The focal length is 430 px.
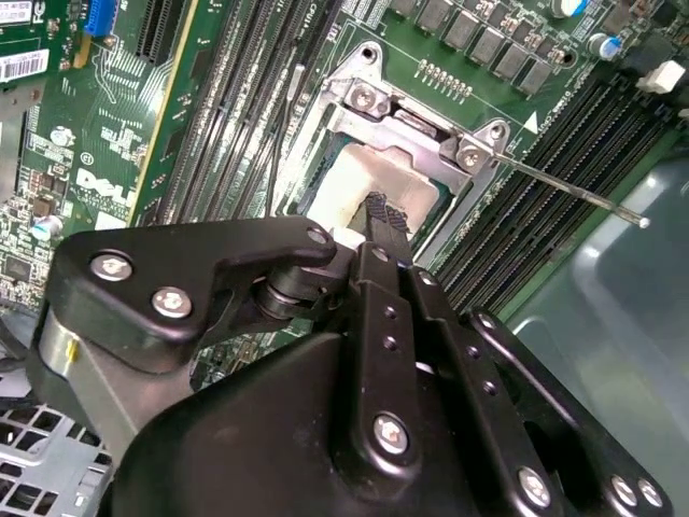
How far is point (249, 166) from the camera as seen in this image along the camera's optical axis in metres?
0.169

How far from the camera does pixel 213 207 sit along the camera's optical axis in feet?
0.586

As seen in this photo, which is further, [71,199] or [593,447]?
[71,199]

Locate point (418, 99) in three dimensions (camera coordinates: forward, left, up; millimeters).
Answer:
(156, -28, 57)

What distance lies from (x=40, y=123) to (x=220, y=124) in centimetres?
7.2

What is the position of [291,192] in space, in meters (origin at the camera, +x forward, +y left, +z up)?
(0.175, 0.021, 0.026)

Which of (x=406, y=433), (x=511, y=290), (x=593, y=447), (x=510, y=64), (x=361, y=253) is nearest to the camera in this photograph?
(x=406, y=433)

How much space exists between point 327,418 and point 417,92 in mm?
125

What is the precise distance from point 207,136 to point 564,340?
164 mm

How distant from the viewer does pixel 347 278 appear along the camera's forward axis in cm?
11.5

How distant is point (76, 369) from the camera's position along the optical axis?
71 millimetres

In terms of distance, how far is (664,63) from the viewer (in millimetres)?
133

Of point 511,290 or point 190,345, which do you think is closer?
point 190,345

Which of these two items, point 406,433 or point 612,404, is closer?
point 406,433

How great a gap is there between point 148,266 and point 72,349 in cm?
1.8

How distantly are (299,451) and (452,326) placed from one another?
5.2cm

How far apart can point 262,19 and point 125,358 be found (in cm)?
12.1

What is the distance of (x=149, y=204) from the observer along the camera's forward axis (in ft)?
0.528

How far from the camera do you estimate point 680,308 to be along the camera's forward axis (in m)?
0.137

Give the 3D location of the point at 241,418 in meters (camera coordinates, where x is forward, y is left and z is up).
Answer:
(0.061, 0.014, -0.023)

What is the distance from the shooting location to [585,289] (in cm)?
17.6

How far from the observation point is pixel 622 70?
0.137 m

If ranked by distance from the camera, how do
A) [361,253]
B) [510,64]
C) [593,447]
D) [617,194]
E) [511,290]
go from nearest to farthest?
[593,447] < [361,253] < [510,64] < [617,194] < [511,290]
